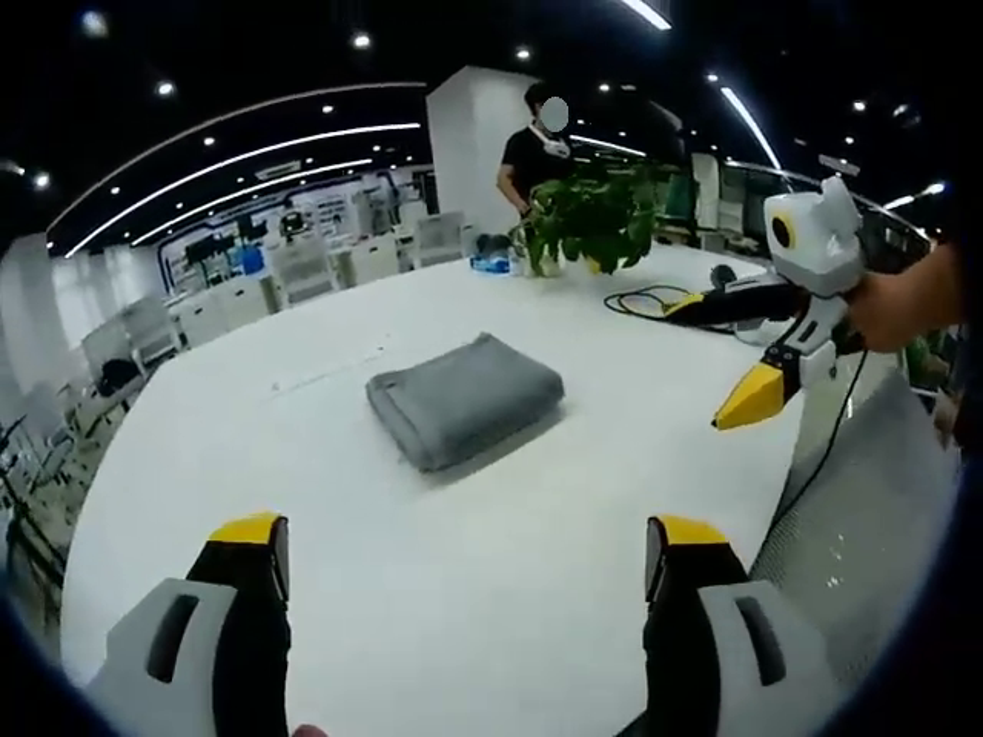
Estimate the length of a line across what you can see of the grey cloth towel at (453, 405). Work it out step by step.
Real span ~ 18.8 cm
Opposite edges: (388, 431), (548, 368)
Span in pixels = sqrt((548 - 388)**2 + (431 - 368)**2) = 172 px
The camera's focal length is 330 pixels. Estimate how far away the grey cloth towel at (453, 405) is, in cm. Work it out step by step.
Depth = focal length * real span / span in pixels = 330 * 18.8 / 172 = 36.1 cm
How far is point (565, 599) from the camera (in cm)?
18.3
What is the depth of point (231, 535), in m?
0.069
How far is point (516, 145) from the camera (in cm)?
145.1
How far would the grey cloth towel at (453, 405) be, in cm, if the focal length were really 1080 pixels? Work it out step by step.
Depth = focal length * real span / span in pixels = 1080 * 18.8 / 172 = 118.0 cm
